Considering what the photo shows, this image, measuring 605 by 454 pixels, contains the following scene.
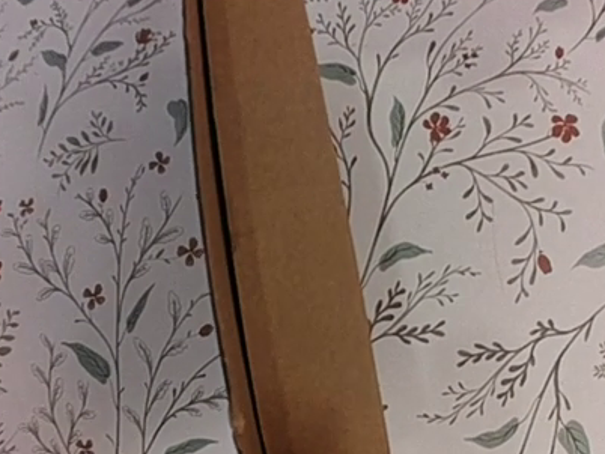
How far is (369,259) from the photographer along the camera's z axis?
0.837 ft

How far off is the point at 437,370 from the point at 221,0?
19.3 cm

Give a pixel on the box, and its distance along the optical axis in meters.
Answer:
(277, 184), 0.128 meters

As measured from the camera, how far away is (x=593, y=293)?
23.7cm

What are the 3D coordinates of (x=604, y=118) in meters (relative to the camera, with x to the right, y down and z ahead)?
(0.171, -0.063, 0.254)

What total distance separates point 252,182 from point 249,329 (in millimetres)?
36

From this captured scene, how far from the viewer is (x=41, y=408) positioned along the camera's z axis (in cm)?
26.0

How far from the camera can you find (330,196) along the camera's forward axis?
128 mm

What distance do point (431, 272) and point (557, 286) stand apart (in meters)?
0.068

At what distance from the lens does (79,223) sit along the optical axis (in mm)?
278

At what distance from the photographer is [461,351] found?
0.790ft

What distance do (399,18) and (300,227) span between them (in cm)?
20.4

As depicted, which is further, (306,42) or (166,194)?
(166,194)

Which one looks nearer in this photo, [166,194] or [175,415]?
[175,415]

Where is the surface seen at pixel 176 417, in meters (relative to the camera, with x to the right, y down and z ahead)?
(-0.066, 0.099, 0.251)

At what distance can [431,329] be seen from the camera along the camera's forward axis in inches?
9.64

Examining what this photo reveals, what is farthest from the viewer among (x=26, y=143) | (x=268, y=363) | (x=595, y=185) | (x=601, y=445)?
(x=26, y=143)

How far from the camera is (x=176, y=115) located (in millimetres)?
283
